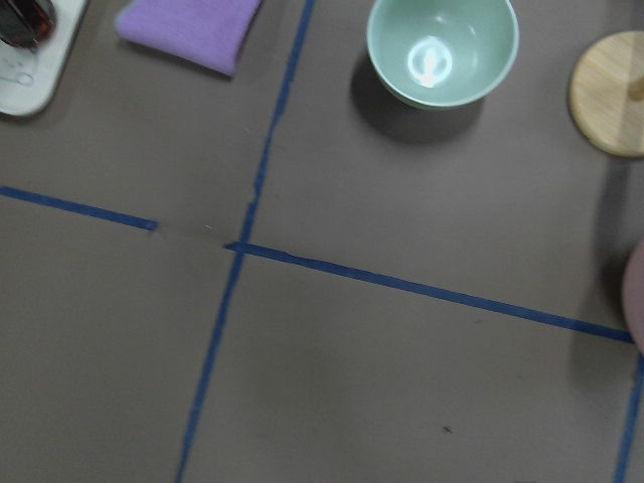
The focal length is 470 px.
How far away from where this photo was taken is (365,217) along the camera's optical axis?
46.2 centimetres

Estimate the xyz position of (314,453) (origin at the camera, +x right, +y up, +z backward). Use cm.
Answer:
(-0.8, -20.2, -44.1)

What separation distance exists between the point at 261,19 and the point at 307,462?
0.444m

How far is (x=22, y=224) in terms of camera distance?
468mm

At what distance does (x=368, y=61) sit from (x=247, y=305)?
0.904ft

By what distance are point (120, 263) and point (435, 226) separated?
1.031ft

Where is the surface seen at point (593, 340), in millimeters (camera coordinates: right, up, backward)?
(258, -96, -444)

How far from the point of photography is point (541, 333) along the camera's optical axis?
44.7cm

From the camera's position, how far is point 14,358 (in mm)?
455

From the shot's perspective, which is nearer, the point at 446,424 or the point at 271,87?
the point at 446,424

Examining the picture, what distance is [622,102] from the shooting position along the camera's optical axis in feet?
1.489

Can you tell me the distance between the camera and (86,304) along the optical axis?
45.9 cm

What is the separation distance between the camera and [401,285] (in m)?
0.455

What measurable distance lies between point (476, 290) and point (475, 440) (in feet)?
0.463

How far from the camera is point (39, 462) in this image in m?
0.445

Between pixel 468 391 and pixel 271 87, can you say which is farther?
pixel 271 87

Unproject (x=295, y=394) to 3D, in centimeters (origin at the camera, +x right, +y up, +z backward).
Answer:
(-2.7, -14.9, -44.7)

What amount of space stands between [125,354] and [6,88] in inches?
11.96

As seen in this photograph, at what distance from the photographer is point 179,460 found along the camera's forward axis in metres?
0.443

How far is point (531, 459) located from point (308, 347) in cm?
23.4
